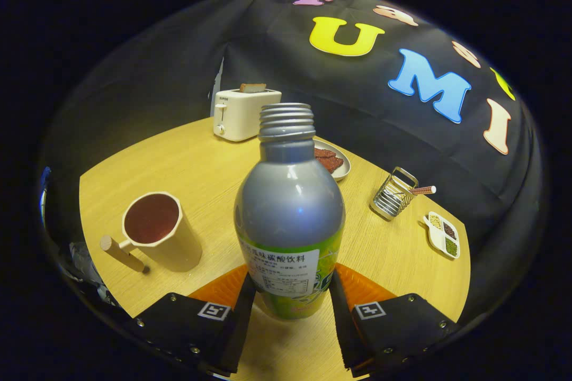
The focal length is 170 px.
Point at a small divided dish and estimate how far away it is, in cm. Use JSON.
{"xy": [442, 232], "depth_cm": 33.7}
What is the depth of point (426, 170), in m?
0.545
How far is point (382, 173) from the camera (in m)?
0.486
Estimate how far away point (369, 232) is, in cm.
32.2
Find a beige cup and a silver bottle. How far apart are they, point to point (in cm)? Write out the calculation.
Beige cup: pixel (155, 225), depth ≈ 18.8 cm
Silver bottle: pixel (289, 204), depth ≈ 7.6 cm
Offset across the image ≈ 20.5 cm
Depth offset = 18.8 - 7.6 = 11.2 cm
Total distance = √(offset across the image² + depth offset²) = √(20.5² + 11.2²) = 23.4 cm
